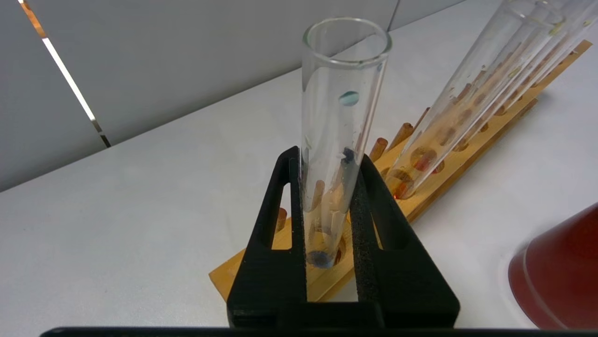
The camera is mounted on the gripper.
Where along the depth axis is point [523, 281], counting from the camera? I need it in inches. Depth: 8.6 in.
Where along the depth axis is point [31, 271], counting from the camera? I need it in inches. Depth: 8.1 in.
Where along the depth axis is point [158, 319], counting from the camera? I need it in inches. Depth: 7.8 in.
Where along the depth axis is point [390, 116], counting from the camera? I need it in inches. Depth: 13.3 in.
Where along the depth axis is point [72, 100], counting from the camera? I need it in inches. Depth: 9.3 in.
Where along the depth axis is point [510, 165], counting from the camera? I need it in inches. Depth: 12.3 in.
